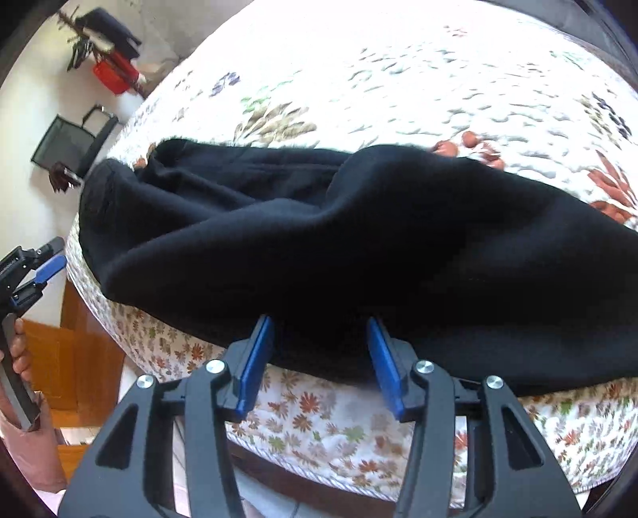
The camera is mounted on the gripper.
Q: From where this photo was taken, how far away is point (335, 57)? Answer in cm. Reply in plain English.
A: Approximately 22.9 cm.
Q: From where this photo was taken, how far away is point (260, 364)? Answer in cm. Reply in plain English.
A: Approximately 9.0 cm.
Q: From where this photo was taken, how far away is point (357, 350)? Answer in cm. Reply in plain English.
A: Approximately 12.5 cm.
Q: From where this photo was taken, how far away is point (255, 98)? Answer in cm. Reply in plain English.
A: Approximately 24.8 cm.
Q: From where this photo was taken, how far away is point (474, 244)? Answer in cm. Reply in plain English.
A: Approximately 10.4 cm.
